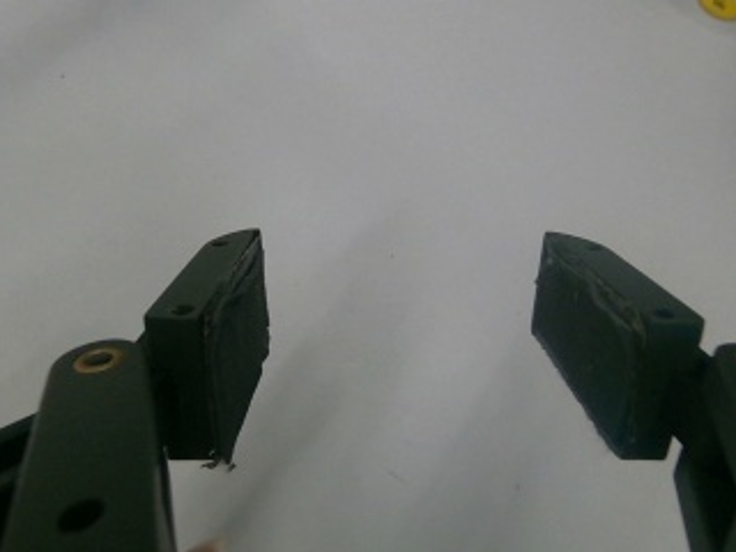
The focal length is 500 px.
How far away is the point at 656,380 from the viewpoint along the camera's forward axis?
0.075 m

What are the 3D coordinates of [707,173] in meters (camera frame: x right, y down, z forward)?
(0.136, -0.041, 0.198)

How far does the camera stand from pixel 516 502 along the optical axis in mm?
142

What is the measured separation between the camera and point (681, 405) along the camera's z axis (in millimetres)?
76

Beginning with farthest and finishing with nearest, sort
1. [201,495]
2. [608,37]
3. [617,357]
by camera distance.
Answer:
[608,37] > [201,495] > [617,357]

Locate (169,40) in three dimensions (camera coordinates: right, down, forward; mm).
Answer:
(-74, -87, 184)

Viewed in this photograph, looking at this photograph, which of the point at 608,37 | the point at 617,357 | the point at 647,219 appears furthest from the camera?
the point at 608,37

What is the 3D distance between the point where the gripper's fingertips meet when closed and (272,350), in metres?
0.059

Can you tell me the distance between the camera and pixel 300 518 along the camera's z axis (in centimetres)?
13.3

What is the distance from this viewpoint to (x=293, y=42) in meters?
0.192

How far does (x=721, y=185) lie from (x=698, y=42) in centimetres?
7.7

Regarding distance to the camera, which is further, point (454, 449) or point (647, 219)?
point (647, 219)

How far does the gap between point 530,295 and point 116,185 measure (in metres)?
0.140

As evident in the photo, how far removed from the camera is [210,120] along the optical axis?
0.174 m

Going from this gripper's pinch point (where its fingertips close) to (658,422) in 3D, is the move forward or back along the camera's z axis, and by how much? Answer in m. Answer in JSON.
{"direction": "back", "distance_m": 0.030}

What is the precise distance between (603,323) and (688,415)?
18 mm

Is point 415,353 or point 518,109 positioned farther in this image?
point 518,109

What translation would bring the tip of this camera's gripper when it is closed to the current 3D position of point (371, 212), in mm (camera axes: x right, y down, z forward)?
(-4, -17, 62)

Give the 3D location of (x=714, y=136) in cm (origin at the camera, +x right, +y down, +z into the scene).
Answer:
(14.4, -5.8, 20.5)

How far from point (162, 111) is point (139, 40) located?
0.110 feet

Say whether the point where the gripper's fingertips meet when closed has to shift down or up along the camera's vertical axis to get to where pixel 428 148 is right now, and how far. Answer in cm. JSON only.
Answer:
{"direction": "up", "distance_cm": 4.2}

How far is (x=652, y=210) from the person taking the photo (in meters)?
0.187

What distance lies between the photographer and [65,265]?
14.9 cm

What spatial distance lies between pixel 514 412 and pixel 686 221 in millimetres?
105

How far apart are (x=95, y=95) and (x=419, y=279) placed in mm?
128

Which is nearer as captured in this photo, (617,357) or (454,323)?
(617,357)

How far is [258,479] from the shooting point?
5.32 inches
